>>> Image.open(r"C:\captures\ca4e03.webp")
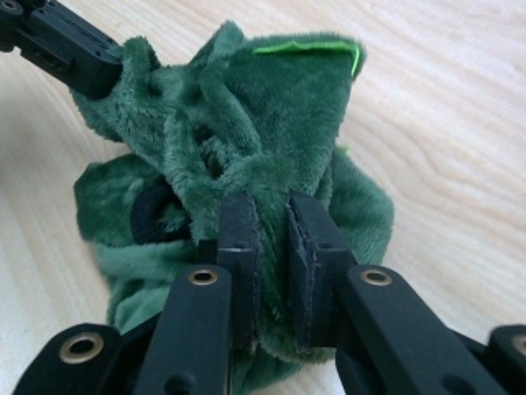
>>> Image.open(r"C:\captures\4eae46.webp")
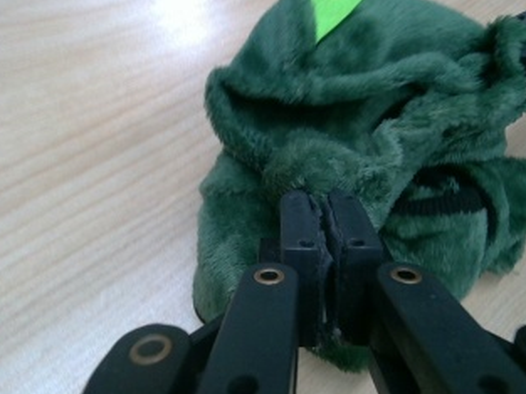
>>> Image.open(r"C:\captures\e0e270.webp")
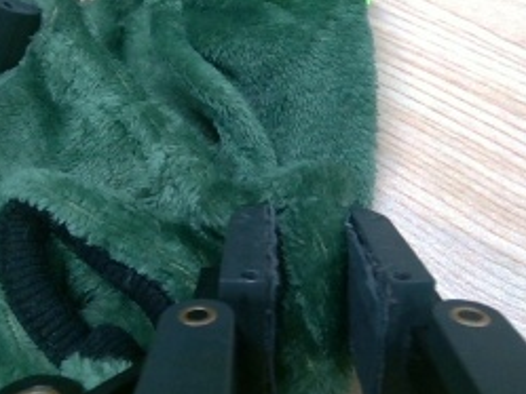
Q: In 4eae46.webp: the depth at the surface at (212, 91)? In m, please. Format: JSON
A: {"answer_m": 0.125}
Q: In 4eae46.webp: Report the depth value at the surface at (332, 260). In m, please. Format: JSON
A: {"answer_m": 0.084}
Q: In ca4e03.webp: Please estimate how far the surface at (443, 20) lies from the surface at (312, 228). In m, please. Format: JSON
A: {"answer_m": 0.268}
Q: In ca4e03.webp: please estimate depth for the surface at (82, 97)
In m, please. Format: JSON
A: {"answer_m": 0.156}
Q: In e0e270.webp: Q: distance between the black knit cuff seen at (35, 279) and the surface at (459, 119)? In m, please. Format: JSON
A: {"answer_m": 0.111}
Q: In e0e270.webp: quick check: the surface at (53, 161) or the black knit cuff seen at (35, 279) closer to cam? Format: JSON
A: {"answer": "black knit cuff seen at (35, 279)"}
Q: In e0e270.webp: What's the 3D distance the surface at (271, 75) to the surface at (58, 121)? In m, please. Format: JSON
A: {"answer_m": 0.055}
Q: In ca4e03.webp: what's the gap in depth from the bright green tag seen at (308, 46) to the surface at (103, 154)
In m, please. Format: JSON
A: {"answer_m": 0.097}
